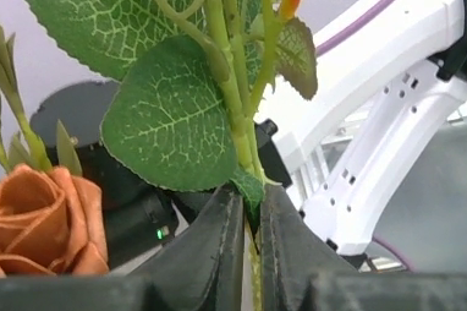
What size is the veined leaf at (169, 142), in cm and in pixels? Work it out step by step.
Physical size ≈ 3.1 cm
Edges: (141, 58), (185, 190)
Apparent size = sqrt((185 - 141)^2 + (190 - 58)^2) = 139 px
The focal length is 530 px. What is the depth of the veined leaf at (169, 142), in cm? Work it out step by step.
Distance = focal length * physical size / apparent size = 530 * 3.1 / 139 = 11.8 cm
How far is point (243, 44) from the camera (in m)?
0.115
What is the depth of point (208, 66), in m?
0.115
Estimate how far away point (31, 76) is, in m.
0.715
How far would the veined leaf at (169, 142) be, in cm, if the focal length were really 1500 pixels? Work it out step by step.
Distance = focal length * physical size / apparent size = 1500 * 3.1 / 139 = 33.5 cm
